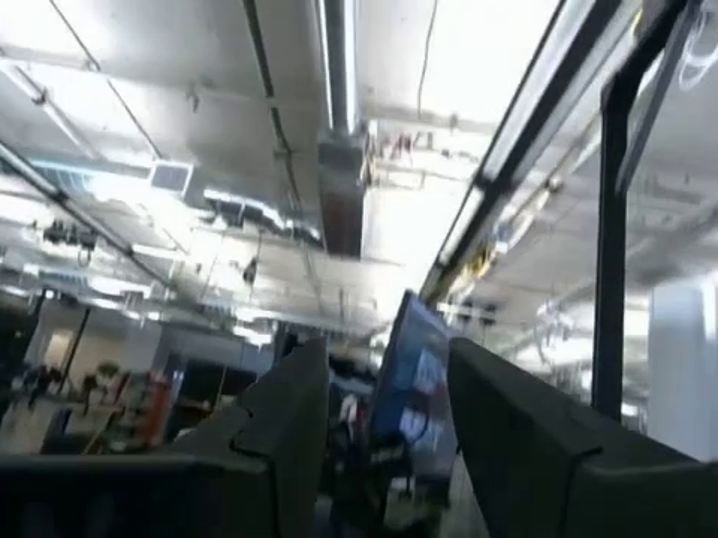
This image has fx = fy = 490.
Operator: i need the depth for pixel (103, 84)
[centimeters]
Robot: I'd say 285.4 cm.
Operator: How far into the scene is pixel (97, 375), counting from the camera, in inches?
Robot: The camera is 188.8 in from pixel (97, 375).
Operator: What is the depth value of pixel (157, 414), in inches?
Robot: I'd say 187.4 in.
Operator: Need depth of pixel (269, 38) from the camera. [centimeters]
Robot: I'd estimate 233.4 cm.
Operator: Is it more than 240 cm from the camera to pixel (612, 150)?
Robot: No.
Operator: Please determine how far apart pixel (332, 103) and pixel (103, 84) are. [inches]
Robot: Around 61.0 in, point to point.
